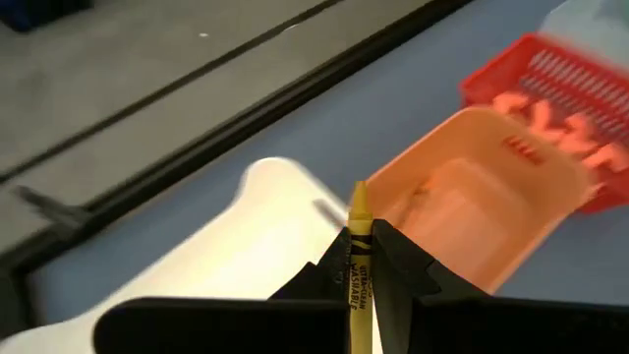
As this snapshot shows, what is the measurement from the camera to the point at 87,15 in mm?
1910

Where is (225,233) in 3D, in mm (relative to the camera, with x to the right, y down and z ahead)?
(-67, 39, 233)

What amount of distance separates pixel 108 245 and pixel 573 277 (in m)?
0.373

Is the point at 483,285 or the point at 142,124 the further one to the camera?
the point at 142,124

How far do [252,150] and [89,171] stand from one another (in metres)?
1.291

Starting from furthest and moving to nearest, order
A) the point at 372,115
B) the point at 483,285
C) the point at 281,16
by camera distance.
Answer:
the point at 281,16, the point at 372,115, the point at 483,285

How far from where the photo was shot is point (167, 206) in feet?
0.949

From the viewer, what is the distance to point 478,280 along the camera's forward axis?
0.776 feet

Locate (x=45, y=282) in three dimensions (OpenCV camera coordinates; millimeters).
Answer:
(-221, 84, 257)

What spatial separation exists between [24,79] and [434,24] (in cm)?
210.6

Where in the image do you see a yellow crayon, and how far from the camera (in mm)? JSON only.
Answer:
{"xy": [359, 260], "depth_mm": 88}

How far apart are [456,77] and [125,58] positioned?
6.101ft

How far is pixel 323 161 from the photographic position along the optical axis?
1.003 ft

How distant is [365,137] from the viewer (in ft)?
1.041

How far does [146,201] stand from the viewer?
291 millimetres

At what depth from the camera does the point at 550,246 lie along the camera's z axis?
0.817ft

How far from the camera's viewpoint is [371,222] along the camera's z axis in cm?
9.8

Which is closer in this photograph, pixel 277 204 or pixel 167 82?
pixel 277 204
